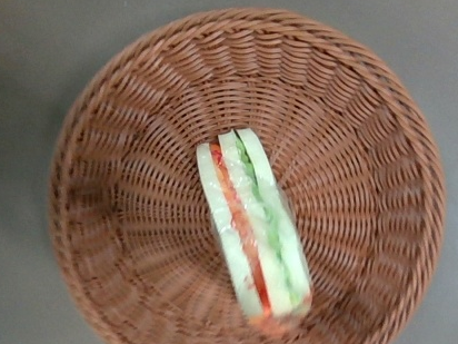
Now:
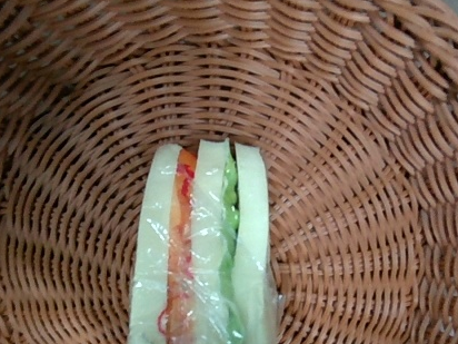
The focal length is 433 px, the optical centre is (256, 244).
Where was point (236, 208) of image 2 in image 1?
[249, 162]
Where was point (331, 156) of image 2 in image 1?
[292, 118]
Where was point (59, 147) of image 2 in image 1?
[141, 169]
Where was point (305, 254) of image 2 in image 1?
[298, 180]
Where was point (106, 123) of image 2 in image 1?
[162, 146]
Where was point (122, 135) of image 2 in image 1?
[173, 149]
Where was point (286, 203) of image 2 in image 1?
[276, 154]
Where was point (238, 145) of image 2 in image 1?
[238, 130]
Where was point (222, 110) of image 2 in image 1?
[223, 115]
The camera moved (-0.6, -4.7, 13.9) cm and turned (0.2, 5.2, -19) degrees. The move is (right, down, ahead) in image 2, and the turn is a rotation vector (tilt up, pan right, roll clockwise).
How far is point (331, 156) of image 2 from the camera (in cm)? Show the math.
In image 1: (292, 118)
Lens distortion: small
Corrected for the turn = (292, 118) rotated by (-0.2, -5.2, 19) degrees = (292, 133)
Parallax in x = 292 - 331 = -39 px
Pixels from centre = 292 - 256 = 36 px
Depth = (focal length * move right - pixels from centre * move ahead) / parallax = (433 * (-0.6) - 36 * 13.9) / (-39) = (-259.8 - 500.4) / (-39) = -760.2 / (-39) = 19.5 cm
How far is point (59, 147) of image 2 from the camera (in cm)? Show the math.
In image 1: (141, 169)
Lens distortion: small
Corrected for the turn = (141, 169) rotated by (-0.2, -5.2, 19) degrees = (130, 128)
Parallax in x = 130 - 59 = 71 px
Pixels from centre = 130 - 256 = -126 px
Depth = (focal length * move right - pixels from centre * move ahead) / parallax = (433 * (-0.6) - (-126) * 13.9) / 71 = (-259.8 - (-1751.4)) / 71 = 1491.6 / 71 = 21.0 cm
